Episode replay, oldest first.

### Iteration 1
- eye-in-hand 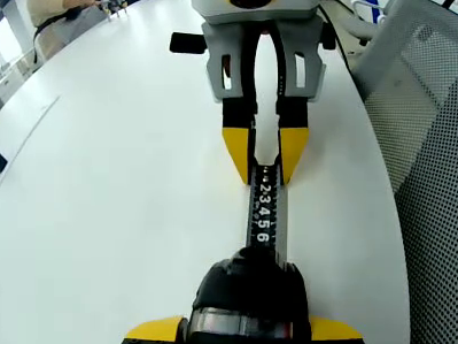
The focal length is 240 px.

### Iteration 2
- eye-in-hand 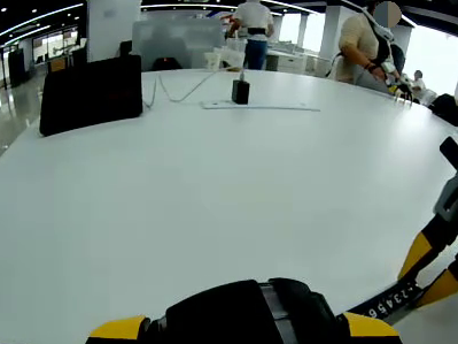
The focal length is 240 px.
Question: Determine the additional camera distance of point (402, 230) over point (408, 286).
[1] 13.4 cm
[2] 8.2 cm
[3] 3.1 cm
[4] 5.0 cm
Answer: 2

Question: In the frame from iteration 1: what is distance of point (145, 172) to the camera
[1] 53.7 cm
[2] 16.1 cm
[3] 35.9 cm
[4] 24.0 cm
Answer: 4

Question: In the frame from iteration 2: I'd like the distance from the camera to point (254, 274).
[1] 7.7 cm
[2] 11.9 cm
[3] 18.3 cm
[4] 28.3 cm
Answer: 3

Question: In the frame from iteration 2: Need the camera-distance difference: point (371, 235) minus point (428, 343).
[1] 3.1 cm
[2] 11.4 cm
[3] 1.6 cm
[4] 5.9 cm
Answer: 2

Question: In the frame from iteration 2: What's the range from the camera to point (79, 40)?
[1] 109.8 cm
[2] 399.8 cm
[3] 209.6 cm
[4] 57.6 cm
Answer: 2

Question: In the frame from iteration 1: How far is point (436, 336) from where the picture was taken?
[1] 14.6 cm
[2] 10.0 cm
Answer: 2

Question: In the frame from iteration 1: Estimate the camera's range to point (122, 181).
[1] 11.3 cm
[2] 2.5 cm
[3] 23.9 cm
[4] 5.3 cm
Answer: 3

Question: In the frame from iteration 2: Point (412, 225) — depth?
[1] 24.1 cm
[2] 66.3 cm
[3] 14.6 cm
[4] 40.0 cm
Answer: 1

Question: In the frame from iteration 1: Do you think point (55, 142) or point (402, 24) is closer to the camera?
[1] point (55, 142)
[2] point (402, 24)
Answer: 2

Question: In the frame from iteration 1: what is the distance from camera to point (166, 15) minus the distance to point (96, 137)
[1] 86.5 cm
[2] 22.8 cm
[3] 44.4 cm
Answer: 3

